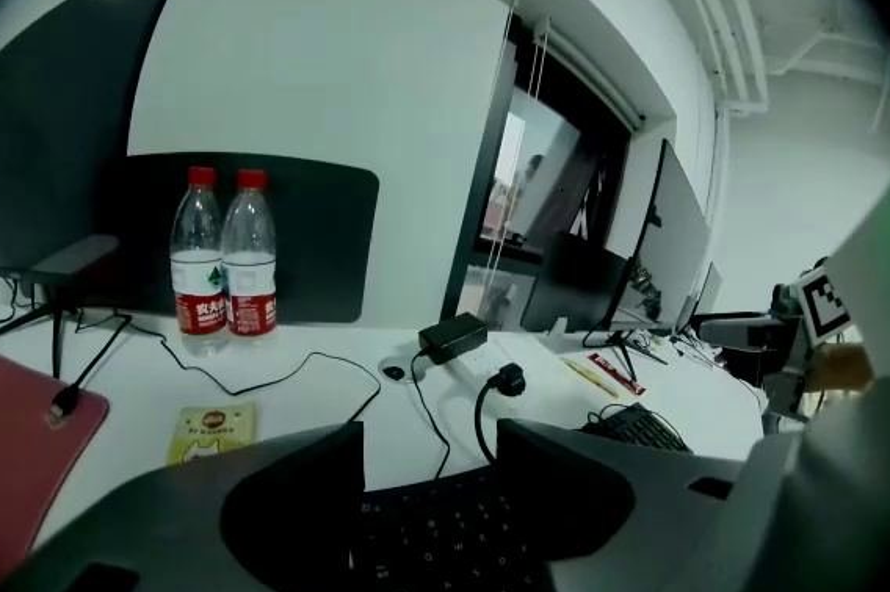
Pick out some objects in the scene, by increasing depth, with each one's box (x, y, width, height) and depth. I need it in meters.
1. plastic water bottle: [221, 169, 55, 176]; 0.215 m
2. black power plug: [487, 363, 39, 33]; 0.250 m
3. black power adapter: [418, 313, 69, 52]; 0.301 m
4. black computer monitor: [520, 232, 107, 100]; 0.506 m

